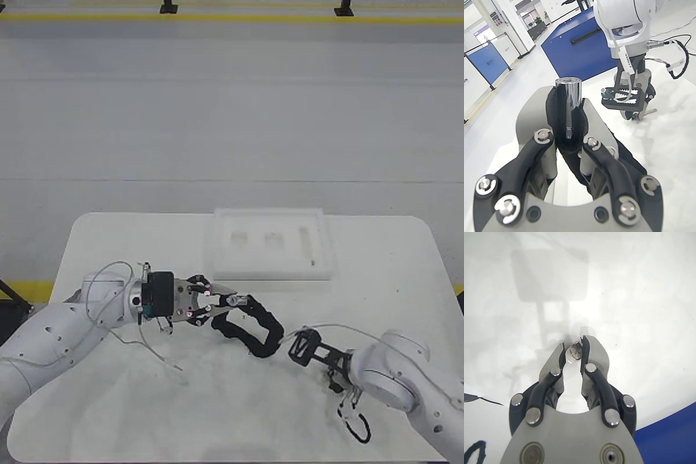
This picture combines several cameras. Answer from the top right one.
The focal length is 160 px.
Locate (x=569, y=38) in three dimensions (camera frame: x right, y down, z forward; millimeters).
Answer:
(-42, -338, 658)

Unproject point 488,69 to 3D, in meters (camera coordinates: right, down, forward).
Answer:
(-2.656, -1.337, 4.314)

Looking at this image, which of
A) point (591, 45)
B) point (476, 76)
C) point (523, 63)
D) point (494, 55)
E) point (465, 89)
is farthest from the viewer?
point (523, 63)

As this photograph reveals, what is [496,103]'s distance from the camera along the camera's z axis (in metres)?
3.22

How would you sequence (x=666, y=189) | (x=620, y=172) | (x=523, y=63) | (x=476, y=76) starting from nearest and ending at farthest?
(x=620, y=172)
(x=666, y=189)
(x=476, y=76)
(x=523, y=63)

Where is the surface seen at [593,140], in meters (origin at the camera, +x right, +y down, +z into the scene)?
(0.008, 0.014, 0.094)

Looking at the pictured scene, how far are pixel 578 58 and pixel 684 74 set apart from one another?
113.3 cm

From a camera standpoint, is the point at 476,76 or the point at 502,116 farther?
the point at 476,76

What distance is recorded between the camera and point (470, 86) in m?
3.58

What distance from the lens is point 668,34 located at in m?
2.06

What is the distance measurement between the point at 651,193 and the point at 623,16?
0.29 metres

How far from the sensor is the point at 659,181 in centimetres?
27.6

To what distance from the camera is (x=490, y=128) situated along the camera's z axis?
235.6 cm

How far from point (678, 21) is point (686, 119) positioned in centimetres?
261.2

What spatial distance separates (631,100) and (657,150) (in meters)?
0.13

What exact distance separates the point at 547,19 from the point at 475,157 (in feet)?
23.58

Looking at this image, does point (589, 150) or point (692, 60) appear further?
point (692, 60)

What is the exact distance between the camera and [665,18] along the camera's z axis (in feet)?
8.21

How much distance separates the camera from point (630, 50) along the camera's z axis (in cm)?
29.5

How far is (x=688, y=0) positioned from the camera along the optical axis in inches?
104.83

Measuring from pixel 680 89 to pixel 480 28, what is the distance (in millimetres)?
6724

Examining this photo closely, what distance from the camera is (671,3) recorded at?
2.95 m
